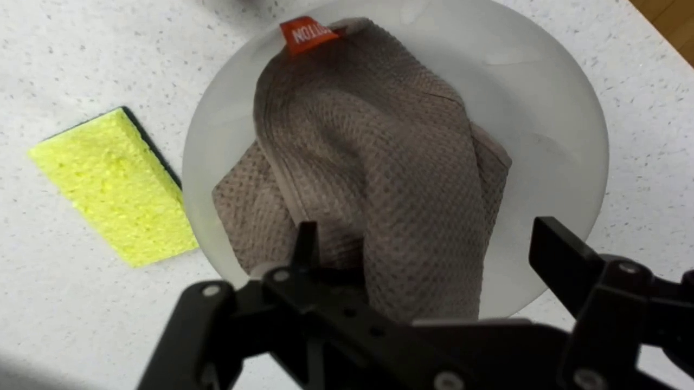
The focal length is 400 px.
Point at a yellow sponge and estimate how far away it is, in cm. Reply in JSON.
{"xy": [116, 187], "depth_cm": 27.3}
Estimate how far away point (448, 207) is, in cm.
17.1
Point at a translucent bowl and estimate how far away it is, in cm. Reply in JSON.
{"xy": [564, 124], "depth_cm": 17.6}
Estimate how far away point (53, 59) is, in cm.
24.7
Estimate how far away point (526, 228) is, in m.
0.211
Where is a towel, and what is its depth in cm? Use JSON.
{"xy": [401, 146], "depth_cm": 16.6}
